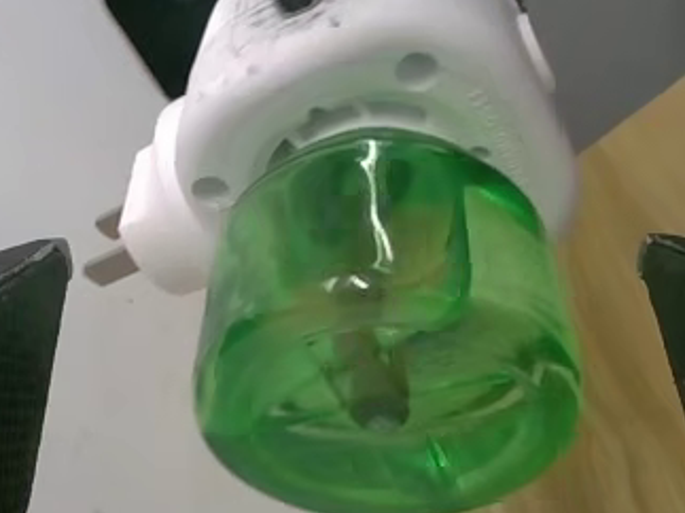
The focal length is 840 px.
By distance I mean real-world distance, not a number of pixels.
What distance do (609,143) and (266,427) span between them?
54.8 centimetres

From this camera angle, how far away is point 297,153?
0.105 metres

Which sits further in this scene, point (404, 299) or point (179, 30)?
point (179, 30)

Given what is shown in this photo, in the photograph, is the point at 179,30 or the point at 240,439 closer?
the point at 240,439

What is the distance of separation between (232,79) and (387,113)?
0.020m

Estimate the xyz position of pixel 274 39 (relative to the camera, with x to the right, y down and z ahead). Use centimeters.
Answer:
(-0.9, -2.8, 10.6)

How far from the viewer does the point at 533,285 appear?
95 mm

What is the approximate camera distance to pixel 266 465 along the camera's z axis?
3.95 inches

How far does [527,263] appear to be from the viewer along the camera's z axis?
97 mm

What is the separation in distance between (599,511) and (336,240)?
354mm

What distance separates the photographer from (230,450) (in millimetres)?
99

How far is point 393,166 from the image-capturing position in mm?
98

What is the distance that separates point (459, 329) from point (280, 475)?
1.12 inches

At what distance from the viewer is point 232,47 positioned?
0.111 m

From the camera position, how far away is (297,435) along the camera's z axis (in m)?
0.099

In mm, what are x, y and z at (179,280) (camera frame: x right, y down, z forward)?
(-26, 4, 130)

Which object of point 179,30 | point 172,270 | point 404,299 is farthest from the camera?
point 179,30

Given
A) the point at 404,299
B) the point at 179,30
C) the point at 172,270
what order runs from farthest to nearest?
the point at 179,30 > the point at 172,270 > the point at 404,299

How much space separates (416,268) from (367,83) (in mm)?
27

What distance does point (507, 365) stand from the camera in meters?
0.096

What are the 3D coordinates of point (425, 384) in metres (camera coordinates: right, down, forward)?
(0.009, 0.014, 0.096)

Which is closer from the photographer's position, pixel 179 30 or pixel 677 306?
pixel 677 306

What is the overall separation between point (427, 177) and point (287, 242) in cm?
1.8
